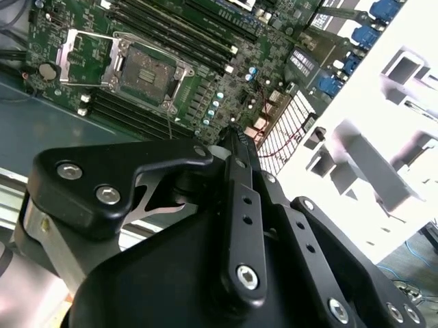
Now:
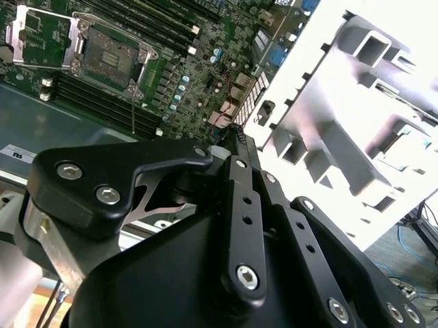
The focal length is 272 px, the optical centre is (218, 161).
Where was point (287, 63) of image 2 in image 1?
[342, 94]
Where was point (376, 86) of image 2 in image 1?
[405, 103]
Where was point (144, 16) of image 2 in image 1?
[182, 35]
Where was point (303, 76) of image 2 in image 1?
hidden
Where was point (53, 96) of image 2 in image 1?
[89, 110]
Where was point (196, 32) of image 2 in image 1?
[235, 52]
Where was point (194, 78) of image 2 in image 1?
[228, 94]
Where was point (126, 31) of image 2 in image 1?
[165, 50]
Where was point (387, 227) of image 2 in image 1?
[407, 236]
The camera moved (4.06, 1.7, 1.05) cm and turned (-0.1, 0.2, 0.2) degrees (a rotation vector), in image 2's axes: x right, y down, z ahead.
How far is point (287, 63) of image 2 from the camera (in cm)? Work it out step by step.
In image 1: (342, 94)
Lens distortion: small
With the camera's turn undone = (342, 94) rotated by (0.1, -0.2, -0.2) degrees = (341, 93)
Parallax in x = 341 − 287 = 54 px
Pixels from centre = 341 − 218 = 123 px
Depth = (focal length × move right − pixels from centre × move ahead) ÷ parallax = (272 × 4.06 − 123 × 1.05) ÷ 54 = (1104.32 − 129.15) ÷ 54 = 975.17 ÷ 54 = 18.1 cm
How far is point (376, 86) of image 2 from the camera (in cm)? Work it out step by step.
In image 1: (405, 103)
Lens distortion: small
With the camera's turn undone = (405, 103) rotated by (0.1, -0.2, -0.2) degrees = (403, 102)
Parallax in x = 403 − 376 = 27 px
Pixels from centre = 403 − 218 = 185 px
Depth = (focal length × move right − pixels from centre × move ahead) ÷ parallax = (272 × 4.06 − 185 × 1.05) ÷ 27 = (1104.32 − 194.25) ÷ 27 = 910.07 ÷ 27 = 33.7 cm
